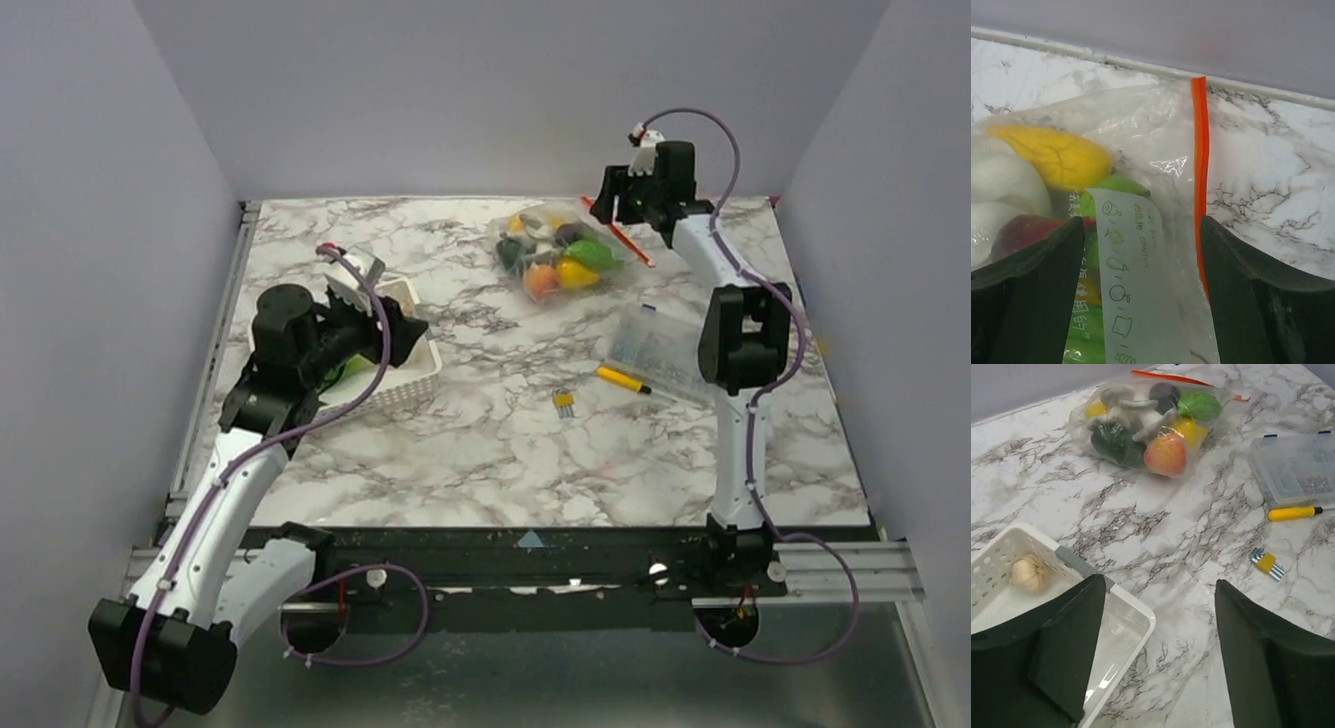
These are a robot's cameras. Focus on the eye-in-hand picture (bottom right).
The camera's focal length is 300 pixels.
(1) What's the z-distance of the white basket @ x=971, y=592 from the camera? No need to be exact.
Solution: 0.34 metres
(2) Is the white basket @ x=971, y=592 on the left or right of the gripper as seen in the photo?
Solution: Left
